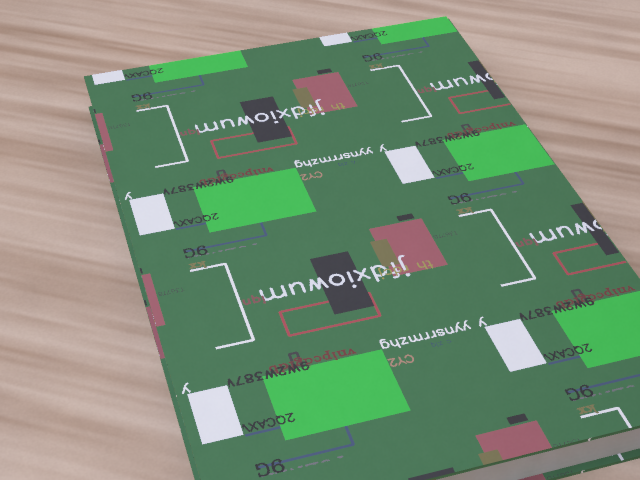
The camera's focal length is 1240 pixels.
- the spot at (180, 117) camera depth: 37.5 centimetres
- distance from camera to the spot at (410, 324): 30.8 centimetres
- the spot at (49, 42) / the spot at (410, 324) distance: 19.1 centimetres
- nearest to cam (the spot at (206, 265)|the spot at (49, 42)): the spot at (206, 265)
- closer to camera (the spot at (217, 45) vs the spot at (29, 365)): the spot at (29, 365)
- the spot at (219, 171) distance from lens: 35.5 centimetres
- Distance (the spot at (29, 365), the spot at (206, 265)): 5.2 centimetres
